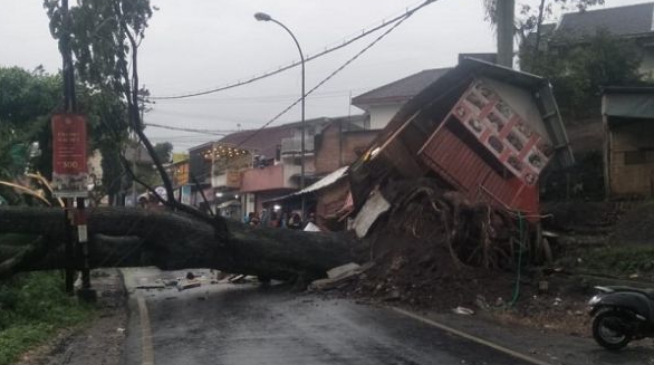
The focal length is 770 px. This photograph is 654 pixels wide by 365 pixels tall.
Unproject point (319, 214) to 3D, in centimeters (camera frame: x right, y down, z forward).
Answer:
(-28, 123, 2917)

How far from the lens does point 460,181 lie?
18201mm

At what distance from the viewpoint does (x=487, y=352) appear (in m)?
9.72

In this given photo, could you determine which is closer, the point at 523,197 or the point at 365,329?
the point at 365,329

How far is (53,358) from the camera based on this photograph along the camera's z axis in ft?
32.9

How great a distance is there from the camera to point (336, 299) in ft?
52.5

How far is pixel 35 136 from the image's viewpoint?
2689 centimetres

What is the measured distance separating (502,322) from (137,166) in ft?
126

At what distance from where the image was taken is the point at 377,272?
1688 centimetres

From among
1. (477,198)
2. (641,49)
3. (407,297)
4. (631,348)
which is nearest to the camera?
(631,348)

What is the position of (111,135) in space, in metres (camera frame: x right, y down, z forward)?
(-5.55, -1.20, 19.75)

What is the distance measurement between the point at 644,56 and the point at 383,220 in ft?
66.4

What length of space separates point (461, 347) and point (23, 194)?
42.5ft

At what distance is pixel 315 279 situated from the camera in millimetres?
18640

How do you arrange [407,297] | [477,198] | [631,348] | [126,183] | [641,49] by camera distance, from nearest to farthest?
[631,348] < [407,297] < [477,198] < [641,49] < [126,183]

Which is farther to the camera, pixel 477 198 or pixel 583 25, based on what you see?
pixel 583 25

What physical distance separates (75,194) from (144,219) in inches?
80.8

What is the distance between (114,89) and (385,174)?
691 centimetres

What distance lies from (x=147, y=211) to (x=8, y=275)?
10.5 ft

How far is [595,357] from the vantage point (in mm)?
9502

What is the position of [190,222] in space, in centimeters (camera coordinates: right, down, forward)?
(-317, 93, 1778)

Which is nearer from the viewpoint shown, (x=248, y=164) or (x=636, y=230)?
(x=636, y=230)

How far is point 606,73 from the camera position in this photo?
28801 mm
